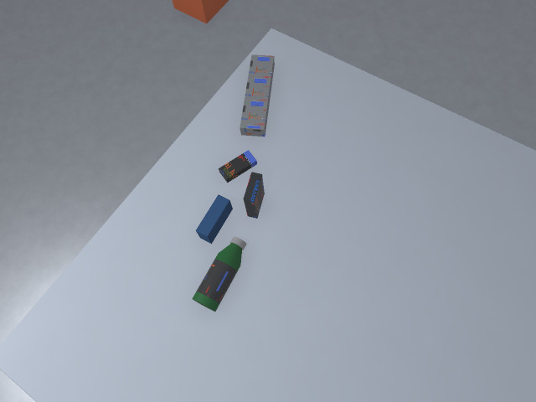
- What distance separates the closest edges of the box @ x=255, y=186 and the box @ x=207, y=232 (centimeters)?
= 3.5
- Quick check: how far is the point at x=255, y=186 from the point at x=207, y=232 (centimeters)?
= 13.0
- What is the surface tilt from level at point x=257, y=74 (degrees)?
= 0
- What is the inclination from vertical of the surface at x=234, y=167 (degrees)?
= 90
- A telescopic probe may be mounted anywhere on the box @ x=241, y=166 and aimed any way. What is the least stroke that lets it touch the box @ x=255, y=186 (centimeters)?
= 5.2
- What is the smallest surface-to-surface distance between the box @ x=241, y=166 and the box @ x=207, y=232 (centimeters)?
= 4.9
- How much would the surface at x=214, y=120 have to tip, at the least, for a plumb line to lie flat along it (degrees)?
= 90
